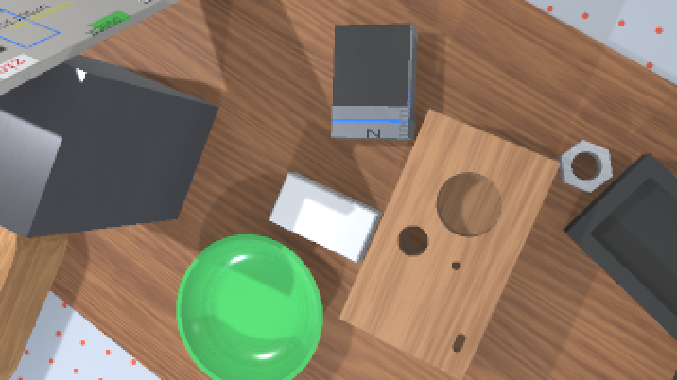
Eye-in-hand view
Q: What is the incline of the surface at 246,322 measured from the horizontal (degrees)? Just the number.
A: 0
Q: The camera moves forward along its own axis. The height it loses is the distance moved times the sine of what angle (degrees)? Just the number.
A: 74
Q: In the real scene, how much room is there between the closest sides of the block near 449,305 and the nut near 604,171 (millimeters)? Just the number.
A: 4
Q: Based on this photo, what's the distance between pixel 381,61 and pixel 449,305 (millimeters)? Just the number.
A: 145
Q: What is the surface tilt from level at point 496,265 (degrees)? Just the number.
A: 0
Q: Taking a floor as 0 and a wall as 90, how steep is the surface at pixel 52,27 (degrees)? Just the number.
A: 52
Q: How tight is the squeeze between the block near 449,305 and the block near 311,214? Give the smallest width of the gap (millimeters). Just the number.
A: 7
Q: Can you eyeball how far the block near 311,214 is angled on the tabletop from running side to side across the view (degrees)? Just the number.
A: 24
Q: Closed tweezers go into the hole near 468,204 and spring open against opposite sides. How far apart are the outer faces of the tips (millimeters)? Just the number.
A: 35
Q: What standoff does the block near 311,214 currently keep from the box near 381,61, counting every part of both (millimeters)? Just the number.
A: 31
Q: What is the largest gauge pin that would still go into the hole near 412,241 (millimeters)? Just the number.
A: 17
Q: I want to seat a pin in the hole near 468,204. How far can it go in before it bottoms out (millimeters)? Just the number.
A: 14
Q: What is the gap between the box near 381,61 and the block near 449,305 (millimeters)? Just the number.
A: 7
